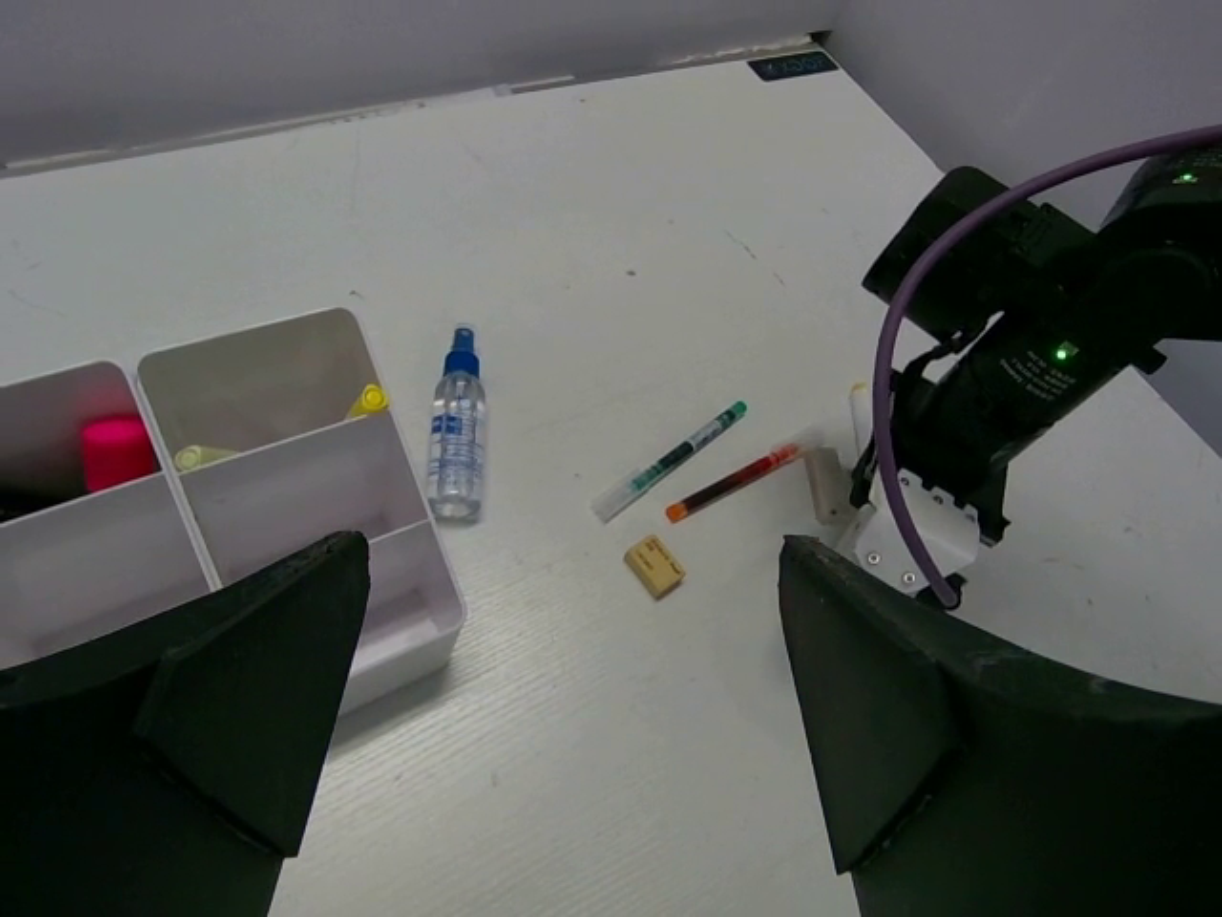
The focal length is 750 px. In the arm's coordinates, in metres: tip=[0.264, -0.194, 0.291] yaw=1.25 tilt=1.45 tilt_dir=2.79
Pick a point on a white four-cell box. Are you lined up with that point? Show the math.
White four-cell box: pixel (306, 488)
Where the gripper would land if lowered straight down: (456, 781)
Gap right in the image ≈ -0.092 m
Gap up in the image ≈ 0.120 m
Image right, in the arm's axes = (cos(yaw), sin(yaw)) = (cos(1.25), sin(1.25)) = (0.315, 0.949)
Image up, in the arm's axes = (-sin(yaw), cos(yaw)) = (-0.949, 0.315)
Move = gap right * image right + gap up * image up = -0.092 * (0.315, 0.949) + 0.120 * (-0.949, 0.315) = (-0.143, -0.050) m
Goal = tip + move = (0.264, -0.194) + (-0.143, -0.050) = (0.121, -0.244) m
Distance to move = sqrt((-0.143)^2 + (-0.050)^2) = 0.151 m
Lined up (within 0.02 m)? 0.151 >= 0.02, so no
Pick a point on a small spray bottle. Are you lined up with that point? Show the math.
Small spray bottle: pixel (453, 425)
Where the gripper would land if lowered straight down: (456, 781)
Gap right in the image ≈ -0.025 m
Gap up in the image ≈ 0.200 m
Image right, in the arm's axes = (cos(yaw), sin(yaw)) = (cos(1.25), sin(1.25)) = (0.315, 0.949)
Image up, in the arm's axes = (-sin(yaw), cos(yaw)) = (-0.949, 0.315)
Move = gap right * image right + gap up * image up = -0.025 * (0.315, 0.949) + 0.200 * (-0.949, 0.315) = (-0.198, 0.039) m
Goal = tip + move = (0.264, -0.194) + (-0.198, 0.039) = (0.066, -0.155) m
Distance to move = sqrt((-0.198)^2 + 0.039^2) = 0.202 m
Lined up (within 0.02 m)? 0.202 >= 0.02, so no
